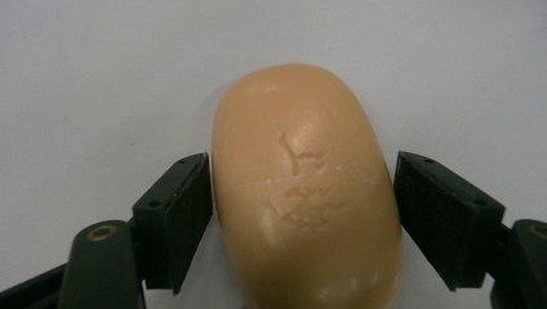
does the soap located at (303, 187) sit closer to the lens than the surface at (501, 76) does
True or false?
True

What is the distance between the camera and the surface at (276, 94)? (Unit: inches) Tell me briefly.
3.8 inches or so.

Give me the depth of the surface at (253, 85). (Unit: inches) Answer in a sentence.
The surface at (253, 85) sits about 3.9 inches away.

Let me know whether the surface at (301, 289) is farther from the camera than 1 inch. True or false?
True

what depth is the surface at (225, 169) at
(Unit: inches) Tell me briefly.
Looks like 3.6 inches.

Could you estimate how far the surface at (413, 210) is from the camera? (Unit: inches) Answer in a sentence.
I'd estimate 3.2 inches.

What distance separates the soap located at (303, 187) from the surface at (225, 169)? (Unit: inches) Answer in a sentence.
That's roughly 1.0 inches.

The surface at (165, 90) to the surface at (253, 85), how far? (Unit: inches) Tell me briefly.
About 1.8 inches.

